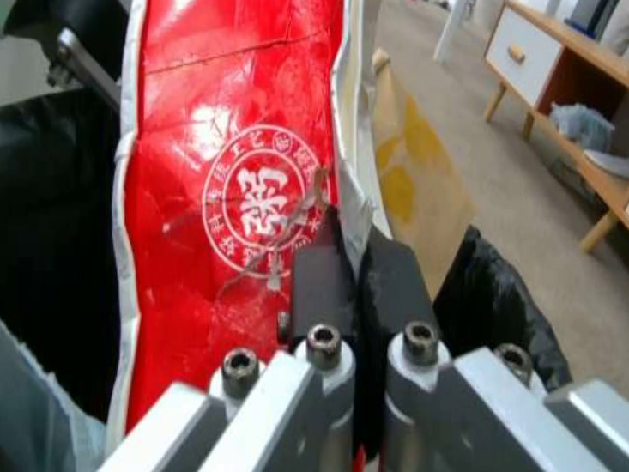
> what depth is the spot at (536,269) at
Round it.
112 centimeters
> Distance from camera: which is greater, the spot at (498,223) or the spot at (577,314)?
the spot at (498,223)
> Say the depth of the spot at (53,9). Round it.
19 centimeters
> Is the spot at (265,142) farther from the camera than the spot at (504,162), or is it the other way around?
the spot at (504,162)
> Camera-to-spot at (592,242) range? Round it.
126 centimeters
